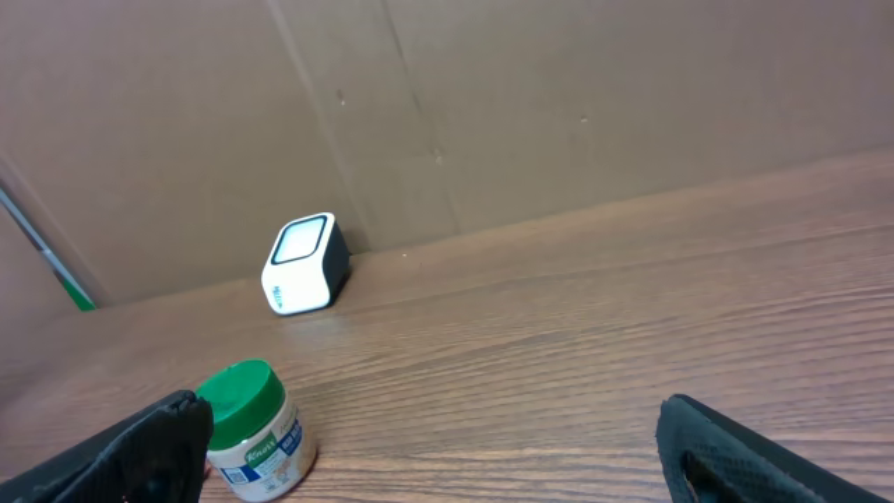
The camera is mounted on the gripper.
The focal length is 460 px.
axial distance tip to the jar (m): 0.150
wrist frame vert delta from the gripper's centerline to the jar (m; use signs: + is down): 0.180
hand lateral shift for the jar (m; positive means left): 0.124
